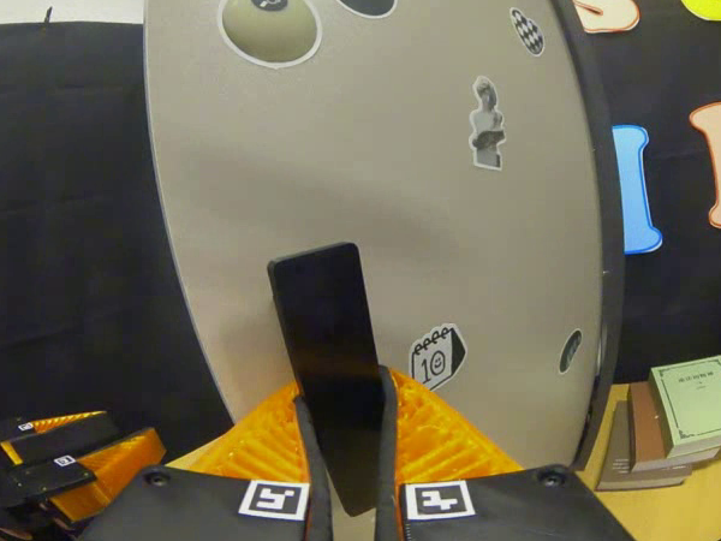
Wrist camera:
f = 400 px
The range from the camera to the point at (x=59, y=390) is 0.732 m.
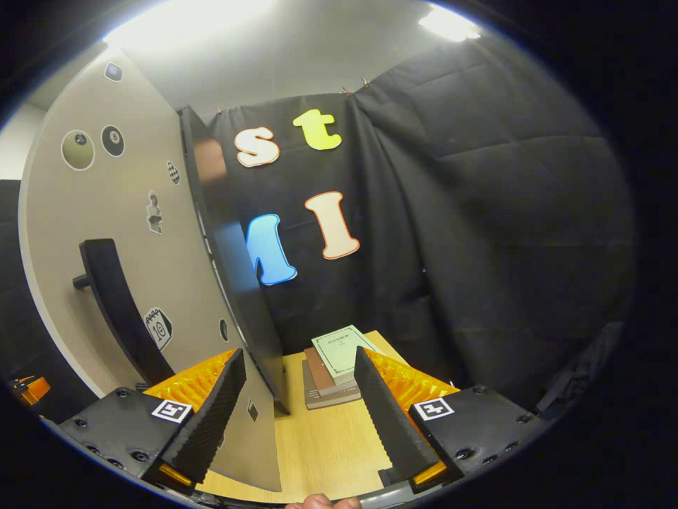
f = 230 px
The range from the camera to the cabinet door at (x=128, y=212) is 0.148 m.
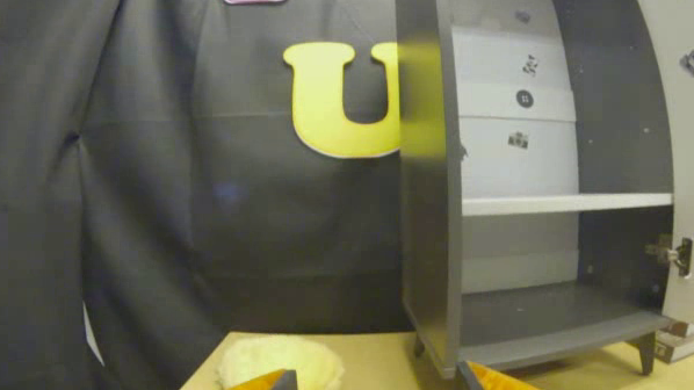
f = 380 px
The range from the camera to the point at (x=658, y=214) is 0.418 m.
